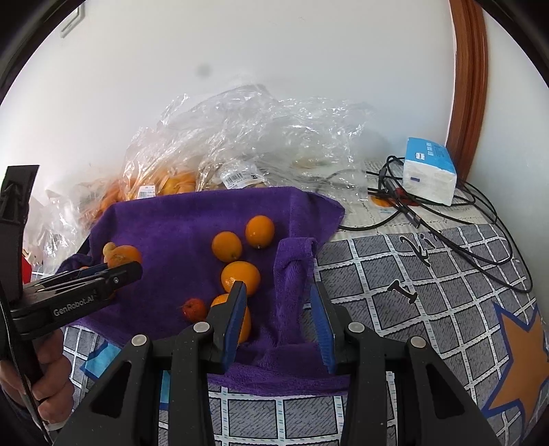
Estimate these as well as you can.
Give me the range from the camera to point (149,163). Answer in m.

approx. 0.329 m

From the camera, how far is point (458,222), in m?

approx. 0.224 m

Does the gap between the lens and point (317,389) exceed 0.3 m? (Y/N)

N

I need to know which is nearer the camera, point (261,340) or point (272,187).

point (261,340)

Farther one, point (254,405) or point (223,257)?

point (223,257)

